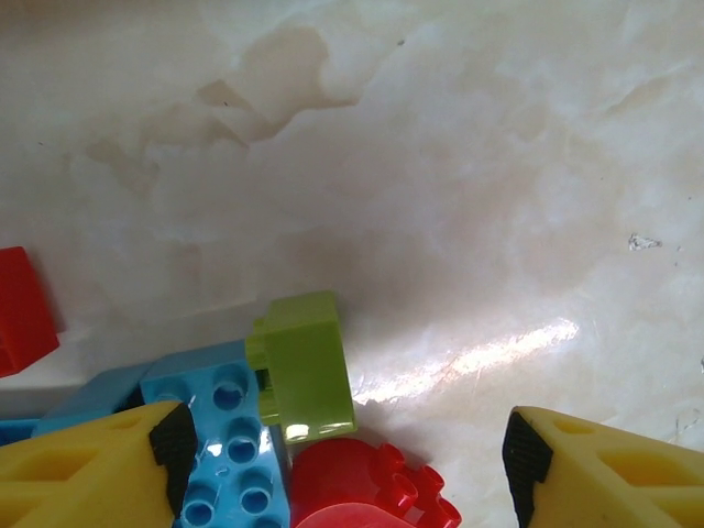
<question>How far is the lime lego located at x=304, y=370 from the end of the gripper fingers?</question>
<answer>2.0 centimetres</answer>
<question>move needed by the fingertips to reach the blue lego located at x=224, y=440, gripper frame
1: right 3.4 centimetres / down 2.5 centimetres / forward 1.8 centimetres
2: left 3.4 centimetres / down 2.5 centimetres / forward 1.8 centimetres
3: right 3.4 centimetres / up 2.5 centimetres / forward 1.8 centimetres
4: left 3.4 centimetres / up 2.5 centimetres / forward 1.8 centimetres</question>
<answer>2</answer>
<question>Forward distance along the tool axis, fingertips to the red lego located at x=362, y=483?</question>
<answer>1.5 centimetres</answer>
<question>what's the in-plane offset to the red lego located at x=362, y=483 from the tool tip's line
1: right 0.4 centimetres / up 3.8 centimetres
2: right 0.4 centimetres / down 3.8 centimetres</question>
<answer>2</answer>
